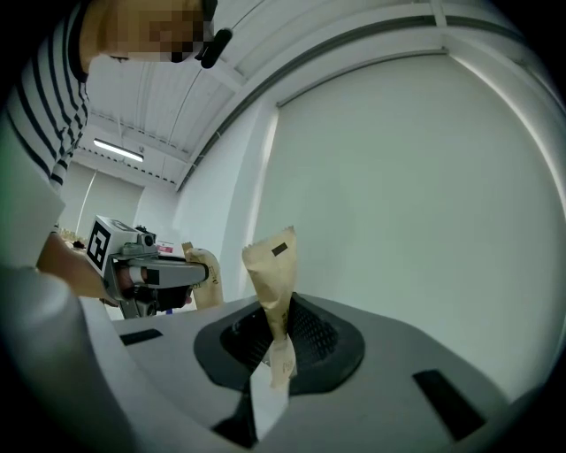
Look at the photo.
Estimate the distance between the camera and the spot at pixel <232, 203>. Report lengths in millimeters.
666 mm.
How far does the camera sit from the spot at pixel <355, 259> (millimeters)?
383 mm.
Identify whichever of the spot at pixel <227, 113> and the spot at pixel <301, 234> lies farther from the camera.
The spot at pixel <227, 113>.
Let me know the depth of the spot at pixel <178, 189>. Report lengths in millimeters.
3234 mm.
